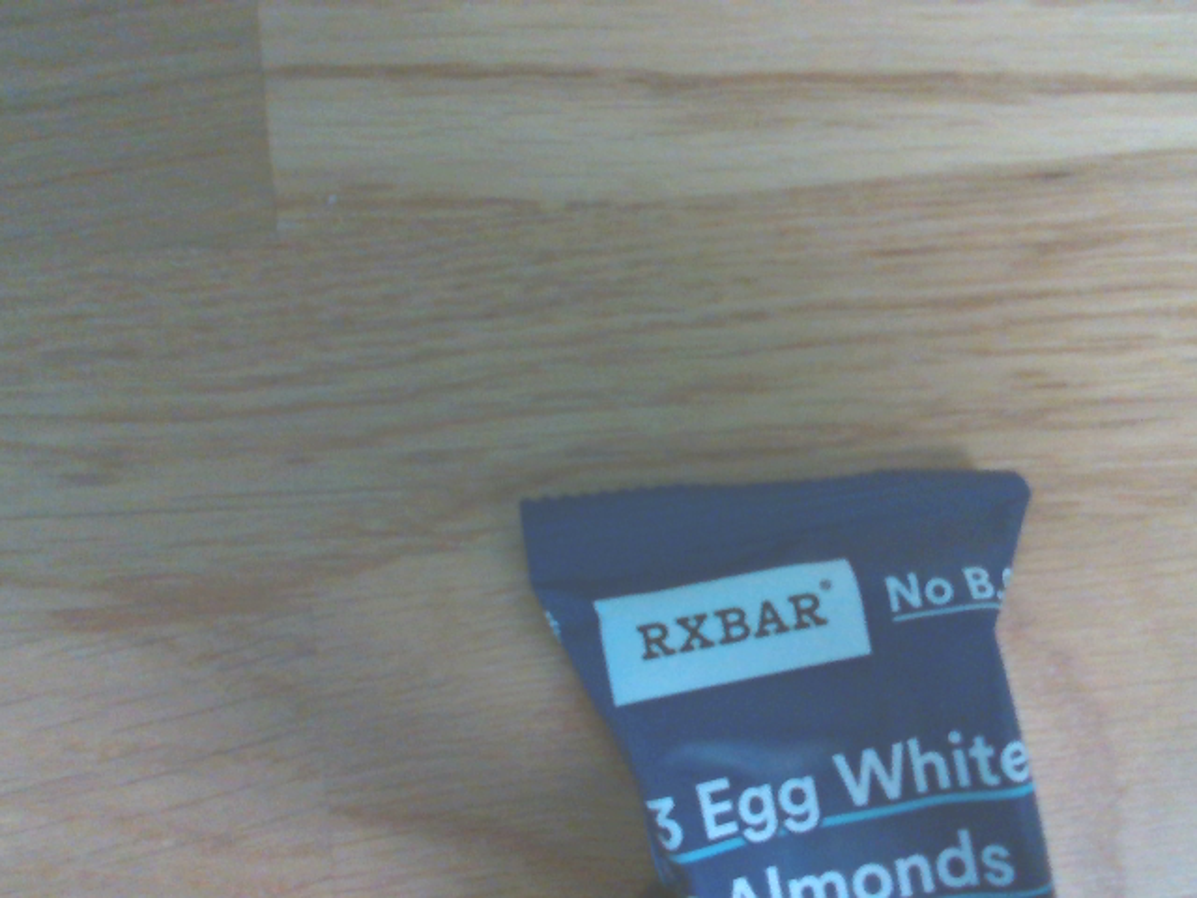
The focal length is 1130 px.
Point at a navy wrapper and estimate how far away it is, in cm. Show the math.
Pixel: (823, 695)
Edge pixels: (597, 709), (1008, 682)
Apparent span = √((1008 − 597)² + (709 − 682)²) = 412 px
True span ≈ 5.2 cm
Depth = focal length × true span / apparent span = 1130 × 5.2 / 412 = 14.3 cm
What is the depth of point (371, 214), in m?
0.159
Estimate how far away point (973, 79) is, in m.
0.165
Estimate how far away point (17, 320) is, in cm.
15.7
